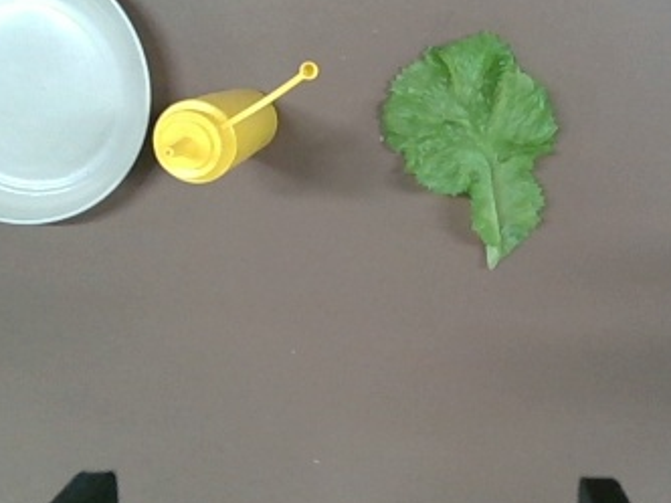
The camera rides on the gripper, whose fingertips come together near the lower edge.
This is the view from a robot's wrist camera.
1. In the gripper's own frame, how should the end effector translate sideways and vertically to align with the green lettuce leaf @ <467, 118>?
Right 5.8 centimetres, then up 8.0 centimetres.
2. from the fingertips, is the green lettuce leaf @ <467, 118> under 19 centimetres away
Nope.
